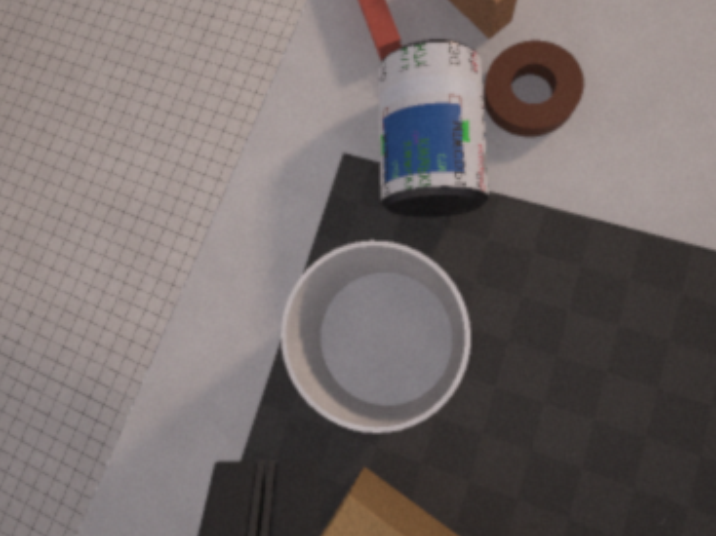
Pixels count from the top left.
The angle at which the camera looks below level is 80°.
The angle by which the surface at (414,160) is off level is 20°.
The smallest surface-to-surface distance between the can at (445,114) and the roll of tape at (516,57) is 0.4in.
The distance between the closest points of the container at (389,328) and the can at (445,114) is 1.5in.
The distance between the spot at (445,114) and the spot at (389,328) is 6.2in.
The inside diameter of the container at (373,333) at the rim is 4.0in.
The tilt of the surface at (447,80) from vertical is 72°.
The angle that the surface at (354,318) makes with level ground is 0°.
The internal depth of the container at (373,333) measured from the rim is 4.0in.
